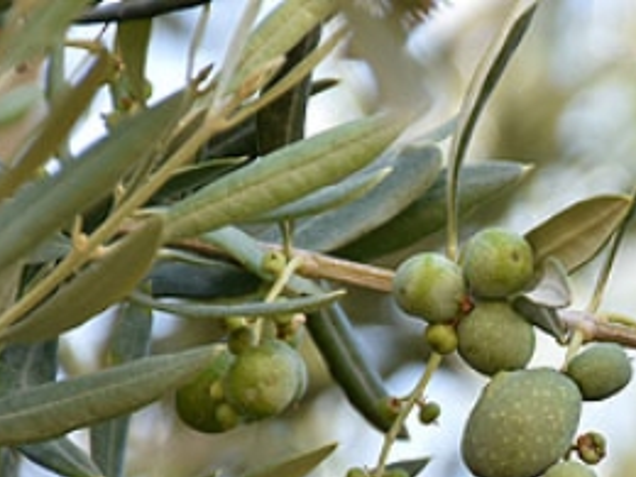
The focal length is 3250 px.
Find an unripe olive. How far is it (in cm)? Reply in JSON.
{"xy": [522, 426], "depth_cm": 47.3}
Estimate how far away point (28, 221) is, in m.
0.423
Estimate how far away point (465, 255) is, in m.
0.488
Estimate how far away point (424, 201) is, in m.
0.546
